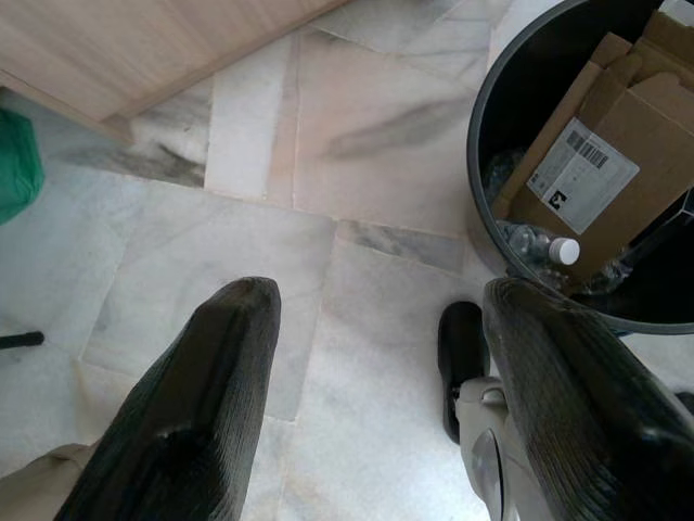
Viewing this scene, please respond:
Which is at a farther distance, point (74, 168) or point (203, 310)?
point (74, 168)

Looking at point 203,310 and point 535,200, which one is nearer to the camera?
point 203,310

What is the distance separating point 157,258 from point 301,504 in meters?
0.45

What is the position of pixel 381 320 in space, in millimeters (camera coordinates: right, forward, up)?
(47, 658, -94)

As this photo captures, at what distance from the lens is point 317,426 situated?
2.099ft

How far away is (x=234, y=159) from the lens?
0.73 metres

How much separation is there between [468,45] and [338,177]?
0.974ft

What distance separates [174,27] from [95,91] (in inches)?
6.17

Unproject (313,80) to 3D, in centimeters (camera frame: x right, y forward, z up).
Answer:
(-6.0, 72.7, 29.3)

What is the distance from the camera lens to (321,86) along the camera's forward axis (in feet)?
2.38

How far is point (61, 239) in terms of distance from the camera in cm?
77.5

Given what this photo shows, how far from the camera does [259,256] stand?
70.7 cm

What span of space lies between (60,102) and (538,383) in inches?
28.75

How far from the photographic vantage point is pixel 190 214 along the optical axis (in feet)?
2.42

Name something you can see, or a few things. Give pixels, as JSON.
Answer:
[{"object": "clear plastic bottle", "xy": [548, 248]}]

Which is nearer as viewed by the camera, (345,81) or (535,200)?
(535,200)

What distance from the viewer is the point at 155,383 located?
0.06m

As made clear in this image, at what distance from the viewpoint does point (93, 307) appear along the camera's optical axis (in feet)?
2.45
